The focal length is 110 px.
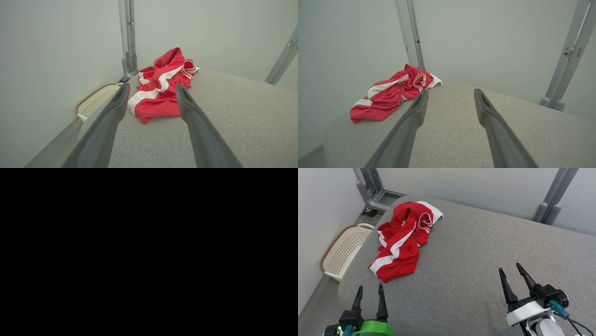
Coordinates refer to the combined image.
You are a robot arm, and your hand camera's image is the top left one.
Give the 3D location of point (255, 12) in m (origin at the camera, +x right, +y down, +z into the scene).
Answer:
(0.531, -0.334, 0.531)

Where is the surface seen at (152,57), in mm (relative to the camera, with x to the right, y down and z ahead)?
(34, -183, 904)

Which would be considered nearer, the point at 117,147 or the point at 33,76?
the point at 117,147

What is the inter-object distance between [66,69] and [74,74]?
1.74 inches

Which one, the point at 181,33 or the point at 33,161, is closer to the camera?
the point at 33,161

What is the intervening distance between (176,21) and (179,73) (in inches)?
20.29

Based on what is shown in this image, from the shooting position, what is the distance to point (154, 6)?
72.4cm

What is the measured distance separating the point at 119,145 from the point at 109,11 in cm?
68.2

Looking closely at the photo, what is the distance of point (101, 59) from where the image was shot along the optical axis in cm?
66.5

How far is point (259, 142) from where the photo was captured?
0.714 ft

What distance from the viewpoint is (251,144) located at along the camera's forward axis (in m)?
0.21

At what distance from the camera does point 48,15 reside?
37.9 cm

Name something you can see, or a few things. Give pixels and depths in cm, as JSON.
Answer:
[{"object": "garment", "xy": [160, 93], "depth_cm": 28.6}]

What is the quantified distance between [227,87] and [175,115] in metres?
0.23

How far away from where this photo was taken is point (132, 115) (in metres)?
0.28

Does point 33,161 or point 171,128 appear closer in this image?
point 171,128

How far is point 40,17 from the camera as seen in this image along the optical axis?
0.36m

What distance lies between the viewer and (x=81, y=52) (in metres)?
0.54
